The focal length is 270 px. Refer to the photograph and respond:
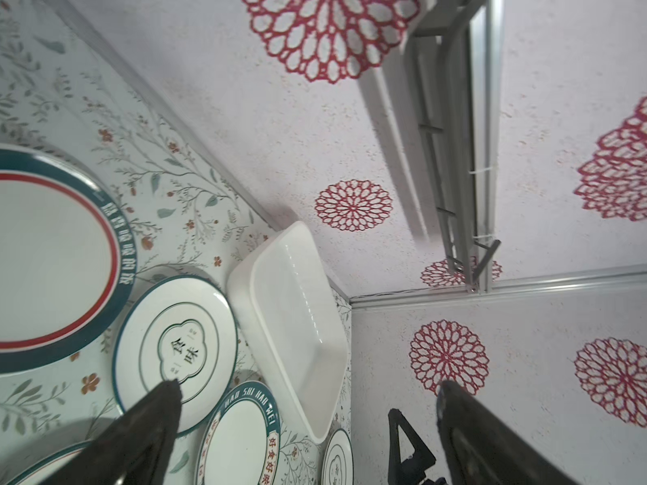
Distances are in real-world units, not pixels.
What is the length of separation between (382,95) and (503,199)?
0.33 metres

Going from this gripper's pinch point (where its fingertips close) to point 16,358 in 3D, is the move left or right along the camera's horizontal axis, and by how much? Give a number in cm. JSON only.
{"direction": "left", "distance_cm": 25.1}

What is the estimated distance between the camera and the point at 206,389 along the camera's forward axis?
1.204 ft

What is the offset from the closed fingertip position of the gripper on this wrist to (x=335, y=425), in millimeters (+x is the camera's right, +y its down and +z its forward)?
(32, 367, 568)

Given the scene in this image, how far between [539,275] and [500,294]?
107 mm

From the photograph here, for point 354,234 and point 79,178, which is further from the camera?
point 354,234

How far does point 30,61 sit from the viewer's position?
0.848 ft

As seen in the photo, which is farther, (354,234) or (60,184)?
(354,234)

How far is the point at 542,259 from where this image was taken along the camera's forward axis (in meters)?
0.70

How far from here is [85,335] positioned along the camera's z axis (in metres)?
0.25

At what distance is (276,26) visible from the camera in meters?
0.32

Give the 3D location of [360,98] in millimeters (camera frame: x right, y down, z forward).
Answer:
(52, -192, 387)

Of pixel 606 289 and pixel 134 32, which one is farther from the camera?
pixel 606 289

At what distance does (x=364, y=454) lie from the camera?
0.80 metres

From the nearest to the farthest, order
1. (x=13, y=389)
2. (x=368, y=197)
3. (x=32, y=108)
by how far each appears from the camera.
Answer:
(x=13, y=389) < (x=32, y=108) < (x=368, y=197)

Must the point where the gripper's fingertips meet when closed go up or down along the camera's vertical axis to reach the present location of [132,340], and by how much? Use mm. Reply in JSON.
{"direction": "down", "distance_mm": 52}

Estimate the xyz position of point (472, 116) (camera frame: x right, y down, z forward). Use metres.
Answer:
(0.201, -0.160, 0.375)

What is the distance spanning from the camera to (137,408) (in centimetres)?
6.7

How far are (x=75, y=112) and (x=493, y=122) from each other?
1.677 feet

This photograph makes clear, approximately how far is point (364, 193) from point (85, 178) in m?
0.44

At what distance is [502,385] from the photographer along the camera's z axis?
73.7cm

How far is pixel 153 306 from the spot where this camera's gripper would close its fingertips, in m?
0.30

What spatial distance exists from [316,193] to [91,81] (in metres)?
0.37

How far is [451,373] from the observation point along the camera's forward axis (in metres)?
0.80

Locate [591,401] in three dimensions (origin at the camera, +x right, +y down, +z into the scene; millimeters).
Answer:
(616, 341, 654)

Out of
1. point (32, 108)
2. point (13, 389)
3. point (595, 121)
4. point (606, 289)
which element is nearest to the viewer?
point (13, 389)

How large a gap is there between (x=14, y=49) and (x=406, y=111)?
44.8 cm
